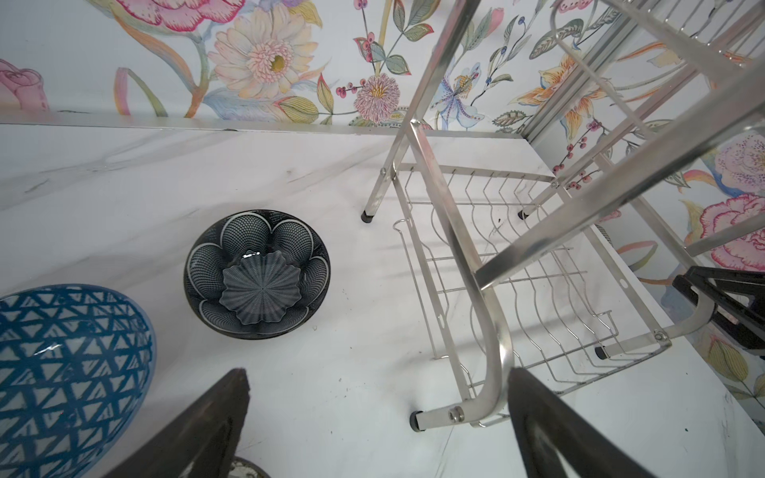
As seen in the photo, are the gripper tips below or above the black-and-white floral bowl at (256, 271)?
The gripper tips appear below the black-and-white floral bowl at (256, 271) in the photo.
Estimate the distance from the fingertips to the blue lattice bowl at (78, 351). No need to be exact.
The blue lattice bowl at (78, 351) is 10in away.
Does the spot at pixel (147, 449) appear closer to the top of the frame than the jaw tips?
No.
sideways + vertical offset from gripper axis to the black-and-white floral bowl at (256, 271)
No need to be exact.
The gripper should go 5in to the left and 3in down.
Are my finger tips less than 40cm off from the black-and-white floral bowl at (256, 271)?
yes
